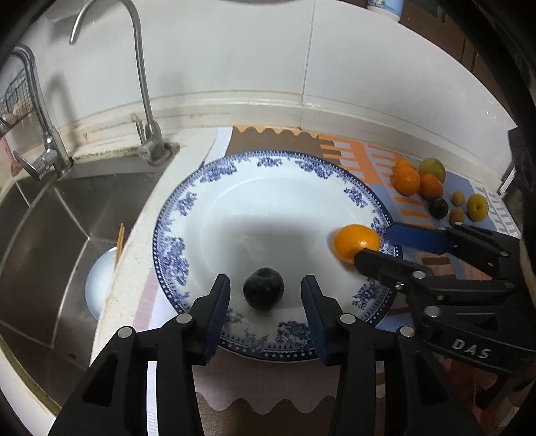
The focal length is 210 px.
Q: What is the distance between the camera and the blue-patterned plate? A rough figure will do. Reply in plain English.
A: Close to 20 centimeters.
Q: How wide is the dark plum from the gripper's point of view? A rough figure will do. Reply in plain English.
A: 3 centimeters wide.
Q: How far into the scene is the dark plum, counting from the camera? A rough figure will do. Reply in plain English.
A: It's roughly 12 centimeters from the lens.
